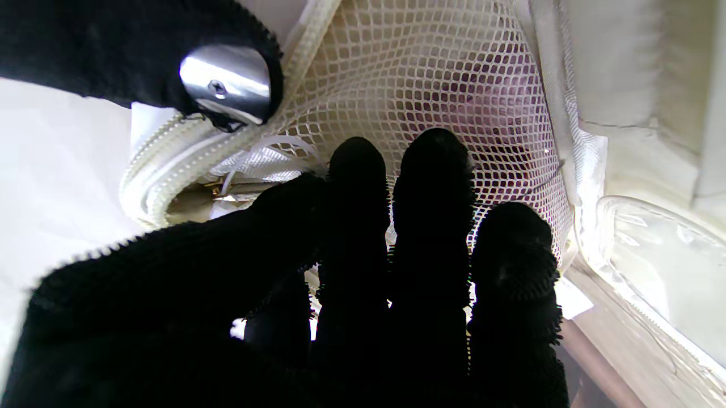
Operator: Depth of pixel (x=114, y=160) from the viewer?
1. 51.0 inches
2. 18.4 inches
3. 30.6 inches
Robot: 2
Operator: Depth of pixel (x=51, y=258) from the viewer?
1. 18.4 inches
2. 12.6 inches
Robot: 1
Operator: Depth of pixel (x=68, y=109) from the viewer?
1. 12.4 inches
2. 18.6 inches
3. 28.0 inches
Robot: 2
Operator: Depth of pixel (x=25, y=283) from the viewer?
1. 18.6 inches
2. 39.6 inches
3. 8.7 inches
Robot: 1
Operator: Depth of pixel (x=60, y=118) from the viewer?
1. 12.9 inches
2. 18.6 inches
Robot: 2
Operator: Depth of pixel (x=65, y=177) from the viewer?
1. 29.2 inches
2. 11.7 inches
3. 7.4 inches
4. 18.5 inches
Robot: 4
